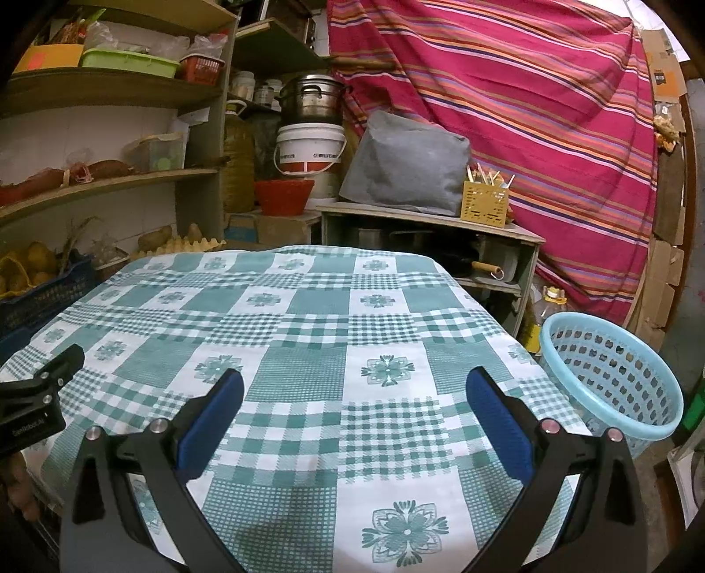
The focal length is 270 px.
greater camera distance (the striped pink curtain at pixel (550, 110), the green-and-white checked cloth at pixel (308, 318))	The striped pink curtain
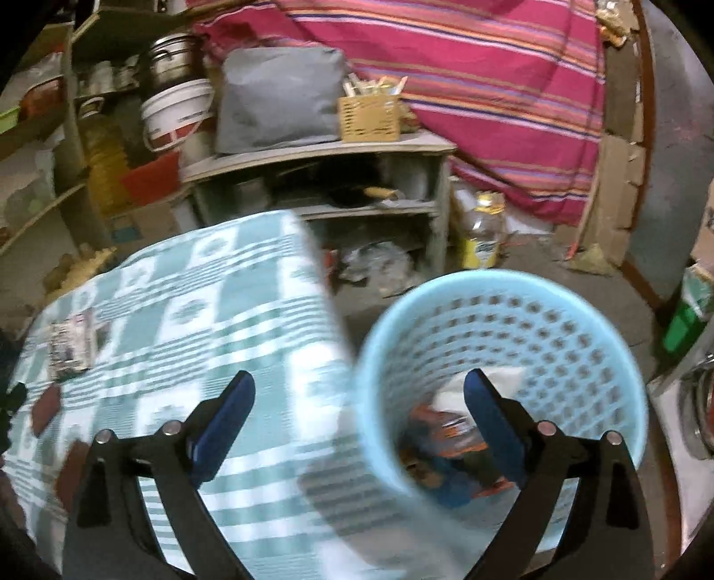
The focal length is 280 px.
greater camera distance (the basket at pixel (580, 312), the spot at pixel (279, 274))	The spot at pixel (279, 274)
